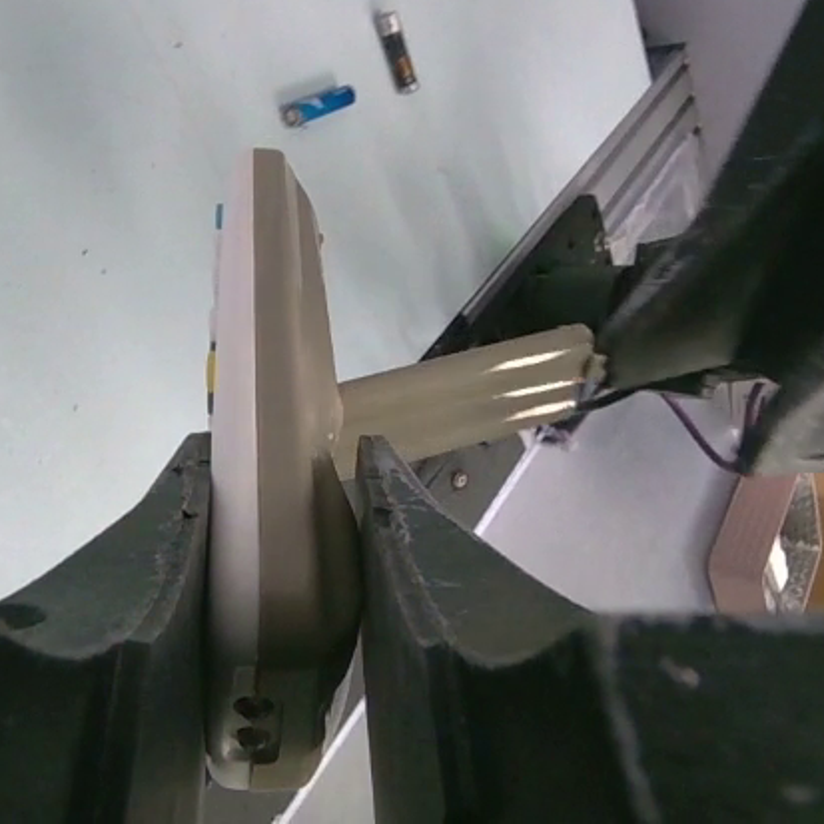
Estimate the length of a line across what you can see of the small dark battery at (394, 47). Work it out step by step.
Actual size ≈ 4.2 cm
Edges: (384, 13), (408, 91)
Apparent size = √((408 - 384)² + (91 - 13)²) = 82 px
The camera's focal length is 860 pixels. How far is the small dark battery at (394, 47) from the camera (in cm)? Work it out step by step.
Distance from the camera = focal length × actual size / apparent size = 860 × 4.2 / 82 = 44.0 cm
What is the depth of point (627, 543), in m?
0.708
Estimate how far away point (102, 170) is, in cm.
33.9
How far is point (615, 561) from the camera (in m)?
0.693
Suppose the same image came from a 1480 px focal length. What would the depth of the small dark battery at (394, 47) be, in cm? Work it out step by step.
Distance from the camera = focal length × actual size / apparent size = 1480 × 4.2 / 82 = 75.8 cm
